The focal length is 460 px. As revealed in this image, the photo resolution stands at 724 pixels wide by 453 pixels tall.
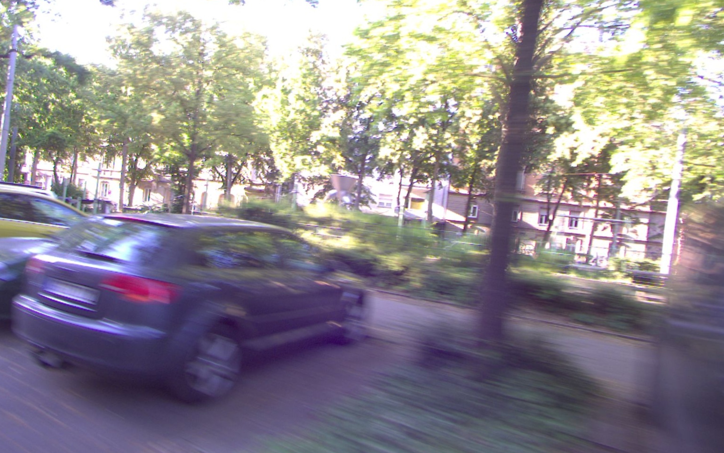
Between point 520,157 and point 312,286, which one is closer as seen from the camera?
point 520,157

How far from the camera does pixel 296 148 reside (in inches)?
1204

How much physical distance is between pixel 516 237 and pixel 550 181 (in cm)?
4119

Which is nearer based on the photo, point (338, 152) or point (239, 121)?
point (239, 121)

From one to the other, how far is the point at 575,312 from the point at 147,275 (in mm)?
8096

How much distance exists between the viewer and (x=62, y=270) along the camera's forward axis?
3.23m

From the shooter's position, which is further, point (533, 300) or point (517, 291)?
point (533, 300)

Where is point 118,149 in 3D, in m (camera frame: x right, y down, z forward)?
(-26.35, -8.01, 48.57)

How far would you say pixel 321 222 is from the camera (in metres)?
12.3

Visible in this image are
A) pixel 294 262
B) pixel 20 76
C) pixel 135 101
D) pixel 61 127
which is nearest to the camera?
pixel 294 262

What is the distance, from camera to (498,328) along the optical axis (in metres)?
4.23

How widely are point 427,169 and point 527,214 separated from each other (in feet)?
127

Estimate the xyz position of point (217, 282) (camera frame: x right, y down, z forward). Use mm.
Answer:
(-1120, 414, 3516)

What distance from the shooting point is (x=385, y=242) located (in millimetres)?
11510

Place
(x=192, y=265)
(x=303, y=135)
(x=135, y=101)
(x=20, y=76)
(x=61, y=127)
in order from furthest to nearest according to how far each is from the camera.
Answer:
1. (x=61, y=127)
2. (x=303, y=135)
3. (x=20, y=76)
4. (x=135, y=101)
5. (x=192, y=265)

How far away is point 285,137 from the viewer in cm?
2947

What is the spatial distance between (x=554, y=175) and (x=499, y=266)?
44646 mm

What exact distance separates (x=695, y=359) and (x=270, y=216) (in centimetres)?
1186

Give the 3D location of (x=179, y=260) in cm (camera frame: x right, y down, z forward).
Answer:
(-135, 24, 335)

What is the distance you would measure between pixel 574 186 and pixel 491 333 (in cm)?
3876

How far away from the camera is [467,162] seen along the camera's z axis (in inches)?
1760

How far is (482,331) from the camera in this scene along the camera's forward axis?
14.1ft

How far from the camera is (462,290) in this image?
31.7 ft
